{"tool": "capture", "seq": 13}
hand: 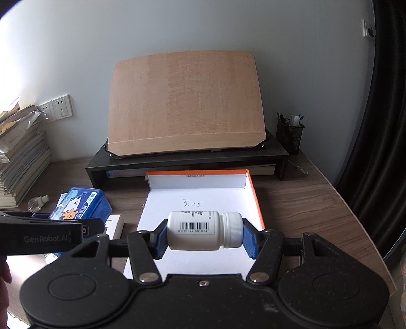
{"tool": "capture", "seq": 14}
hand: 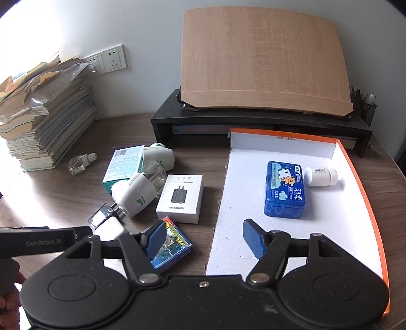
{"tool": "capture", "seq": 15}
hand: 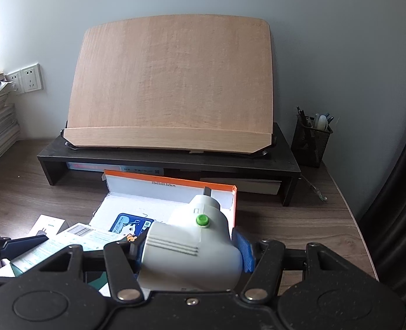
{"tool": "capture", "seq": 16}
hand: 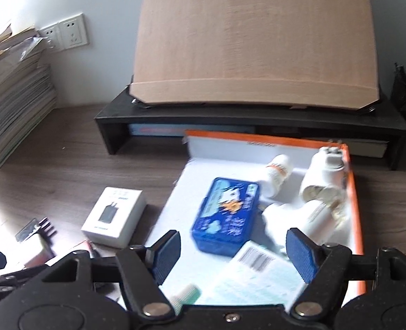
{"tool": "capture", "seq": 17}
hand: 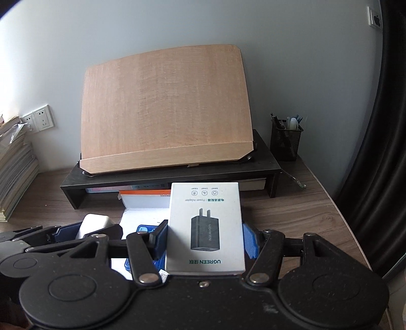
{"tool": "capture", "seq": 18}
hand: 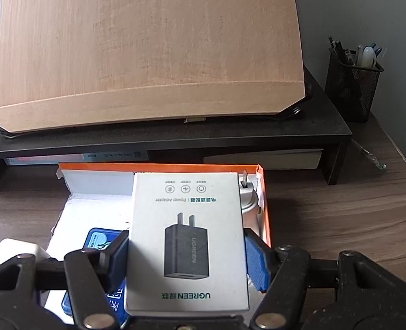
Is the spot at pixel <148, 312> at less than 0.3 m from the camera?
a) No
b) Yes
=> b) Yes
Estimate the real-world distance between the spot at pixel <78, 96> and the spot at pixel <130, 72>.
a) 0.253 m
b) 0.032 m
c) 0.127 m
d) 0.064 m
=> d) 0.064 m
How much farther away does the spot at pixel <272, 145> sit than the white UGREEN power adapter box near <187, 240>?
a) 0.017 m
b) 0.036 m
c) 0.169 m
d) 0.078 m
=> c) 0.169 m
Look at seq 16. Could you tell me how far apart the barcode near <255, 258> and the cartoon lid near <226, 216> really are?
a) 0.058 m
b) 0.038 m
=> a) 0.058 m
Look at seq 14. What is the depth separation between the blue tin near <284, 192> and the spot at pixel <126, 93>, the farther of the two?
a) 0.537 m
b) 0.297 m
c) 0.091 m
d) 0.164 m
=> b) 0.297 m
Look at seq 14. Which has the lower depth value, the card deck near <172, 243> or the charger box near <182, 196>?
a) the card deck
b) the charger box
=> a) the card deck
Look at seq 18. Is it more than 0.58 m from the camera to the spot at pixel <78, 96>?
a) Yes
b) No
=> b) No
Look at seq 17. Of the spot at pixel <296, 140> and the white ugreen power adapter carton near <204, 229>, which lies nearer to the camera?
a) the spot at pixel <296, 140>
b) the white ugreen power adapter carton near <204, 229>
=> b) the white ugreen power adapter carton near <204, 229>
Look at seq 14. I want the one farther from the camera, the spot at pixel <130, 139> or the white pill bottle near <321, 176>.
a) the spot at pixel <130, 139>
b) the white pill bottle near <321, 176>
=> a) the spot at pixel <130, 139>
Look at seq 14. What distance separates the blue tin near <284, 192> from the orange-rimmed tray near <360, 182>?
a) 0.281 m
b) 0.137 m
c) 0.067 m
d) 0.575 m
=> b) 0.137 m
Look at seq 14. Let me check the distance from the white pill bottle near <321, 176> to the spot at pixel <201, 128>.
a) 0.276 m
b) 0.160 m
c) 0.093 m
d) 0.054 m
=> a) 0.276 m
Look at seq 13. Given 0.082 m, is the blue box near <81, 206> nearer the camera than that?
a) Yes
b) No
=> b) No
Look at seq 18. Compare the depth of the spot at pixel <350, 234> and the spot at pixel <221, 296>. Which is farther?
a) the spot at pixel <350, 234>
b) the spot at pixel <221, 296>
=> a) the spot at pixel <350, 234>
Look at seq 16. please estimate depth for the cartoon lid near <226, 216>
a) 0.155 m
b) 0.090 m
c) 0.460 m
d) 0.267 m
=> d) 0.267 m
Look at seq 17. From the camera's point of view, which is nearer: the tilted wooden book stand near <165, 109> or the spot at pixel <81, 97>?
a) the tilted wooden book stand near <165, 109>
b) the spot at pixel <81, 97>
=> a) the tilted wooden book stand near <165, 109>
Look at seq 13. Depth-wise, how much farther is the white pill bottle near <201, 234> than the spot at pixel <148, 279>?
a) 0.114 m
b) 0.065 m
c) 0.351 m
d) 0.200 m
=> b) 0.065 m
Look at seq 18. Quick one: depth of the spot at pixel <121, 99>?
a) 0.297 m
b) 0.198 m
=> a) 0.297 m
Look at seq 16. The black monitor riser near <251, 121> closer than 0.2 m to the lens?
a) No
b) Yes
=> a) No
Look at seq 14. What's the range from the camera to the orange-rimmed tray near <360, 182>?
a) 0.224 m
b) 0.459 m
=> a) 0.224 m
